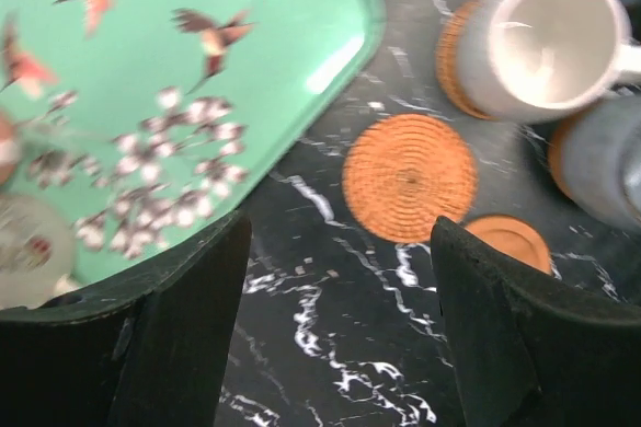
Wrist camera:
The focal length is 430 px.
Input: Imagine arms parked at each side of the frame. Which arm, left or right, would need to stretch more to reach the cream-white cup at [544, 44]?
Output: Left.
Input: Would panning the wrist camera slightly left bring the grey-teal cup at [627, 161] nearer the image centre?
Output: No.
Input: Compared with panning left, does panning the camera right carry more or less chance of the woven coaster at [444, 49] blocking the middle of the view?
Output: More.
